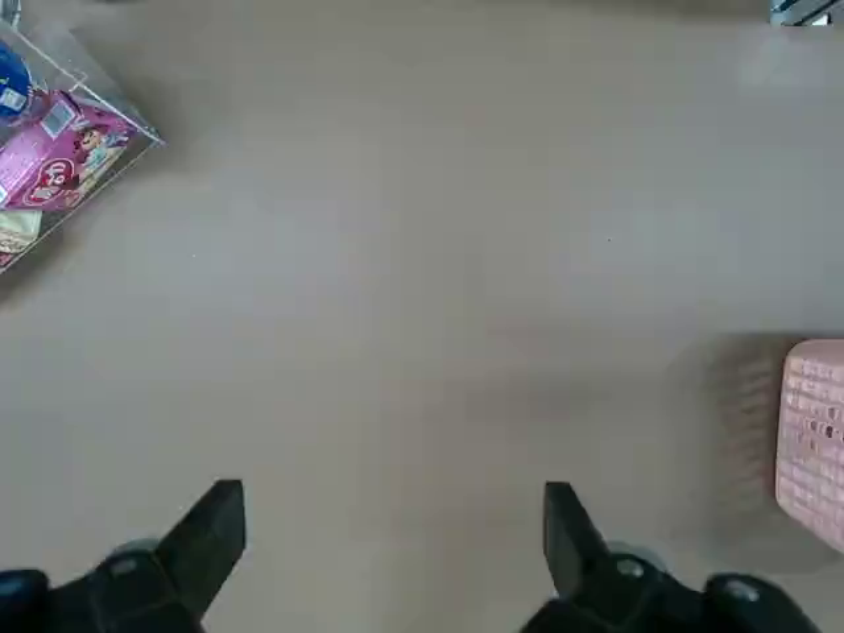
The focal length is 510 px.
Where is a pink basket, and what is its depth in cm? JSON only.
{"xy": [816, 439], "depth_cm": 59.7}
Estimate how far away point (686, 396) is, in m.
0.653
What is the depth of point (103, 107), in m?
0.509
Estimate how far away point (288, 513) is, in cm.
64.2
